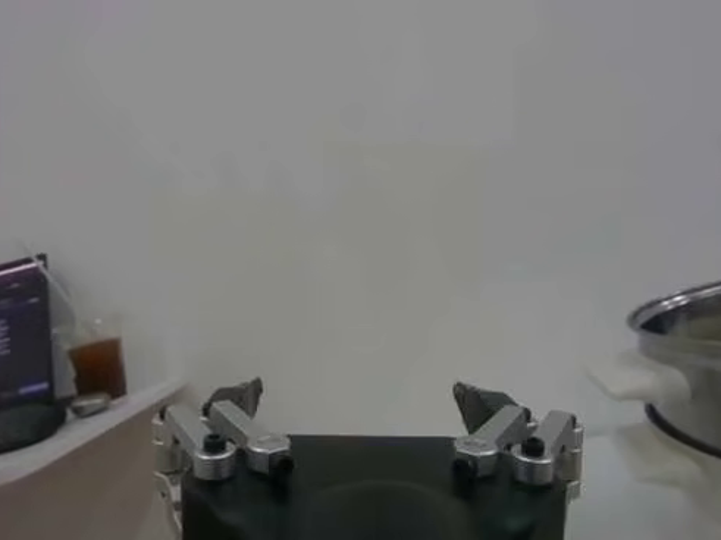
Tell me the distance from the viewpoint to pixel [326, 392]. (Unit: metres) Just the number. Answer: 0.775
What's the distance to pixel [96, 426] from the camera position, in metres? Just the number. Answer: 0.595
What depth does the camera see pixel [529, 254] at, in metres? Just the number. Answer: 0.717
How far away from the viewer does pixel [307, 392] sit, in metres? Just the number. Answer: 0.781
